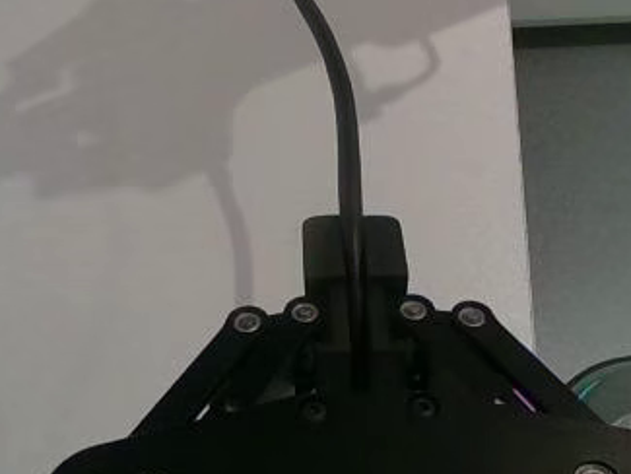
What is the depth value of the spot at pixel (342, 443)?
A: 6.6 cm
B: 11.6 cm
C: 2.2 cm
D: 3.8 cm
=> B
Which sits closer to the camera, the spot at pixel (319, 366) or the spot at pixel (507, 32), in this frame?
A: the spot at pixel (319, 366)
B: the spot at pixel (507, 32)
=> A
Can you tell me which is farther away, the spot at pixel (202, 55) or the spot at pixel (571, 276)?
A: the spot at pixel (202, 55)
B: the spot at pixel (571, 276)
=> B
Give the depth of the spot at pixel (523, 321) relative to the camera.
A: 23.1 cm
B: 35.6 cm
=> A
